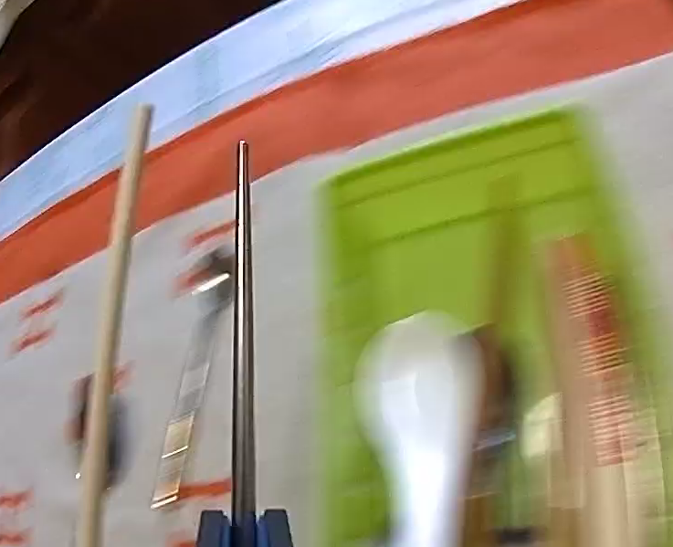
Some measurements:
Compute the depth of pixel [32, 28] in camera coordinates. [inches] Maybe 30.1 inches.
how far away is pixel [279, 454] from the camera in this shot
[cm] Looks like 22.6 centimetres.
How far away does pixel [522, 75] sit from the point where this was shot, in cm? Depth: 26.8 centimetres.
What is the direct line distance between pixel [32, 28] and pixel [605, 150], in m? Around 0.882 metres.
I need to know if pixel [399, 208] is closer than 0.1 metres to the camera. No
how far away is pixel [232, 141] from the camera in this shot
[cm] It's 34.5 centimetres away.
